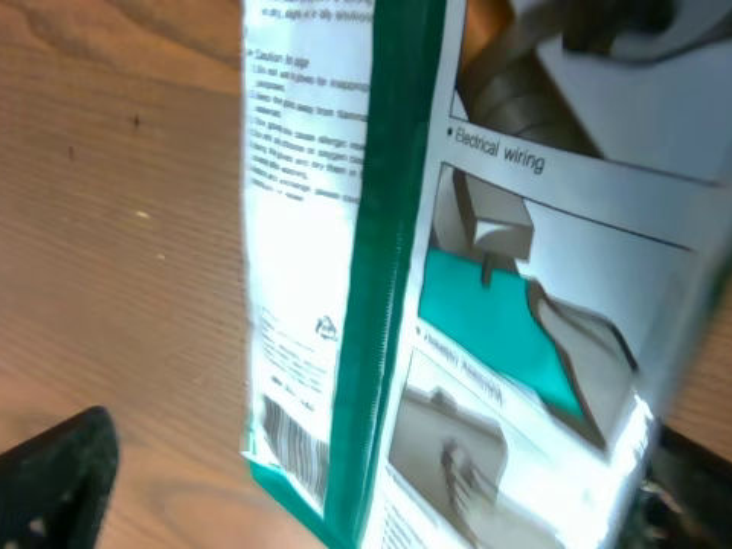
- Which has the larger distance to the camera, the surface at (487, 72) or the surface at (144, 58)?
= surface at (144, 58)
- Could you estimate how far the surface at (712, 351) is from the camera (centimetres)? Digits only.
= 14
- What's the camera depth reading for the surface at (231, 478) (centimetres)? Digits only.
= 23
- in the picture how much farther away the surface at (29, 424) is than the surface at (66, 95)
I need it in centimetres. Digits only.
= 10
